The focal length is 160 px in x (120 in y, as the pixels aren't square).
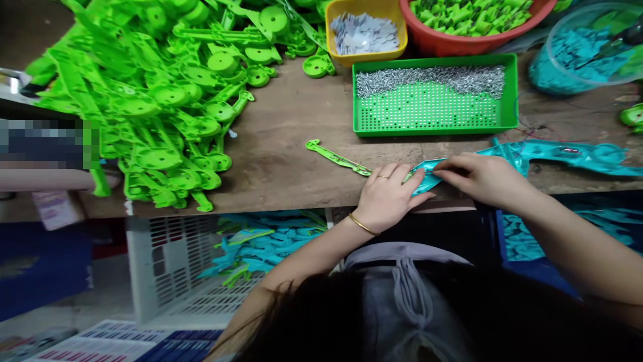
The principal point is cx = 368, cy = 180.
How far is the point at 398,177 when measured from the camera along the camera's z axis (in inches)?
8.78

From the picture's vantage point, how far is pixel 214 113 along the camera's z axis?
28.3cm

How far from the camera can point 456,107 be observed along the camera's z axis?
10.56 inches

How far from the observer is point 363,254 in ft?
1.118

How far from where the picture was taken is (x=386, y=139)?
0.282 meters

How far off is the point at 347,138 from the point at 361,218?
0.602 feet

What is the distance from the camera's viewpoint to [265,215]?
0.814 m

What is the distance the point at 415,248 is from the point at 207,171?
40.0cm

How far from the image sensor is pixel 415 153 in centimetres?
28.1

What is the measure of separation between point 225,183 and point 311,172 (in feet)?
0.568

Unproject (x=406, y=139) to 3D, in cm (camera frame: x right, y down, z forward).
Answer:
(6.7, -9.5, 28.2)

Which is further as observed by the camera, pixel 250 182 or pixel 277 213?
pixel 277 213

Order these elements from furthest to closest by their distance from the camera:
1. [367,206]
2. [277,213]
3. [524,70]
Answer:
[277,213]
[524,70]
[367,206]

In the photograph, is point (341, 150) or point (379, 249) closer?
point (341, 150)

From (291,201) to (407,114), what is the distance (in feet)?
0.936

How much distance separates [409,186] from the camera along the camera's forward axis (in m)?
0.218

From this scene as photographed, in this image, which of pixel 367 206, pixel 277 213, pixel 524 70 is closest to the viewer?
pixel 367 206

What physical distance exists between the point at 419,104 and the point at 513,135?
6.75 inches

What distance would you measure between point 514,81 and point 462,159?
0.605 ft

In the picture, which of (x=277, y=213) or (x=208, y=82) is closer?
(x=208, y=82)

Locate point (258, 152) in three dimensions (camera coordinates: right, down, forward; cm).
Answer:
(-20.4, -6.9, 30.2)

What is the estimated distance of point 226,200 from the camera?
1.010 ft

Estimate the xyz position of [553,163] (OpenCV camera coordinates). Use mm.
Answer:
(309, -39, 271)
